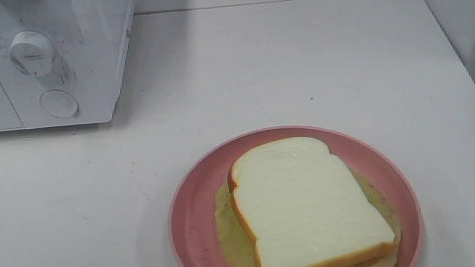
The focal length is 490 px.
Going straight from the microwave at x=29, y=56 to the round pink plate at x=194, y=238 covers 217 mm.
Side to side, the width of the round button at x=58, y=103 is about 35 mm.
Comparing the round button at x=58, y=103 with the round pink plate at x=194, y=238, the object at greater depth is the round button.
